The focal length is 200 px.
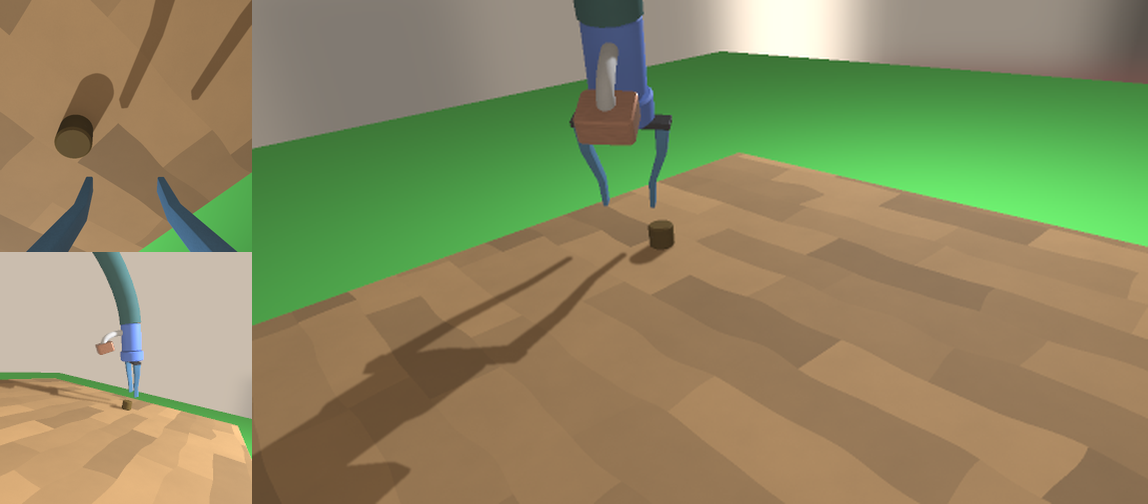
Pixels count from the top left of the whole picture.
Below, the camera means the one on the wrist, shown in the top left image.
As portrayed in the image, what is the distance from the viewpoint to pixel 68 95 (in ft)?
0.437

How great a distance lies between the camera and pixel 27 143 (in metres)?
0.146

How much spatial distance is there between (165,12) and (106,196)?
151 mm

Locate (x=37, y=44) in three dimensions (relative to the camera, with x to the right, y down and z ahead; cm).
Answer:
(-5.3, -4.9, 11.7)

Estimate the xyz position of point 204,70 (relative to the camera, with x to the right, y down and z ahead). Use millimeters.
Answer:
(54, -38, 137)

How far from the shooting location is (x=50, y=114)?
0.138 metres

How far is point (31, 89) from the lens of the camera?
128 millimetres

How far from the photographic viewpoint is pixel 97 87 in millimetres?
133

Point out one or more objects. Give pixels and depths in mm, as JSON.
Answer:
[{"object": "cylinder", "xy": [75, 136], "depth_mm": 124}]

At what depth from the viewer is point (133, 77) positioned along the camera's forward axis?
13.3 centimetres

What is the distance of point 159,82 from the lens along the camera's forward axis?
5.38 inches

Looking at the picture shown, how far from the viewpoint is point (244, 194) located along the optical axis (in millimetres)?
1253
